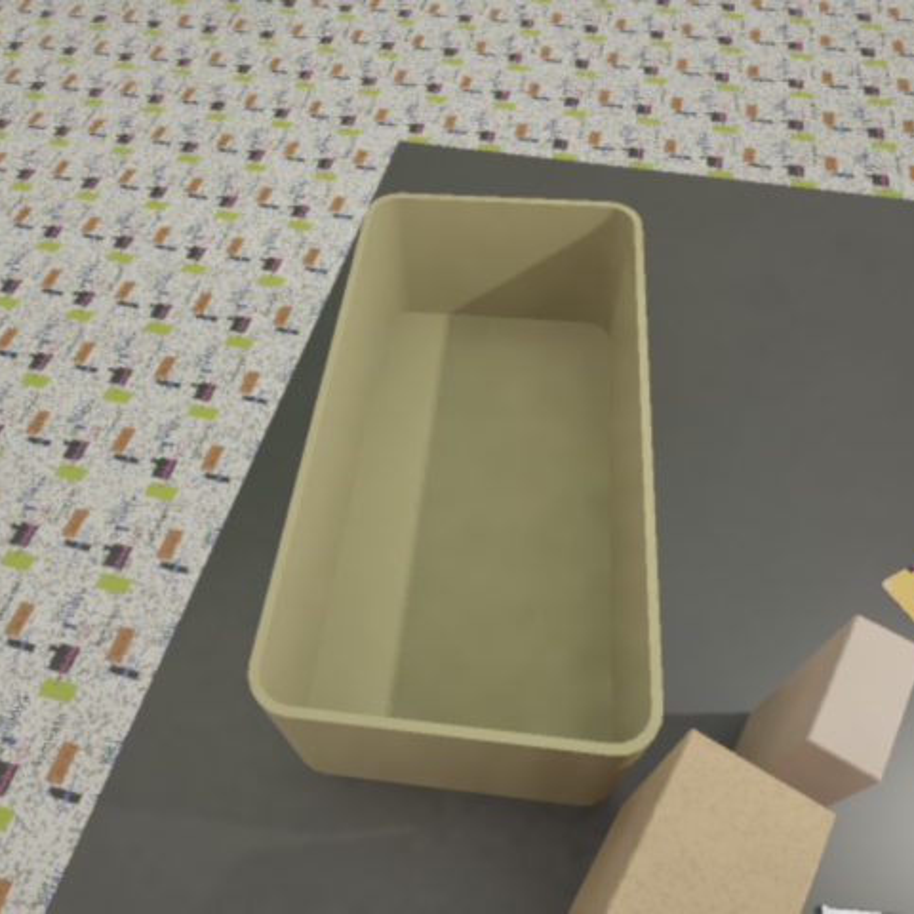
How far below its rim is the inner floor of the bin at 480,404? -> Approximately 4.0 in.
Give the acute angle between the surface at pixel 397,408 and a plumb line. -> Approximately 90 degrees.
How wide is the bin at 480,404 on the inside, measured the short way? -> Approximately 6.3 in.
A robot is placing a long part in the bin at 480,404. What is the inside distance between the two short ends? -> Approximately 12.6 in.
